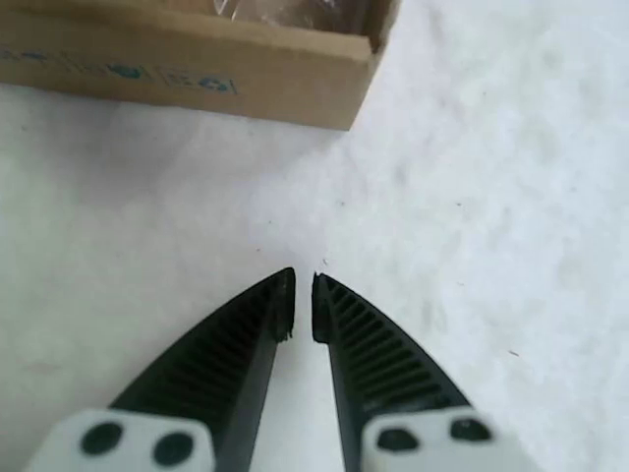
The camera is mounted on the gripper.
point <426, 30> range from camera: 15.1 centimetres.
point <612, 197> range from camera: 14.7 centimetres.
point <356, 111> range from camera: 13.1 centimetres.
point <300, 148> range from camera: 14.9 centimetres.
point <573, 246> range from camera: 14.6 centimetres.
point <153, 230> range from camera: 14.6 centimetres.
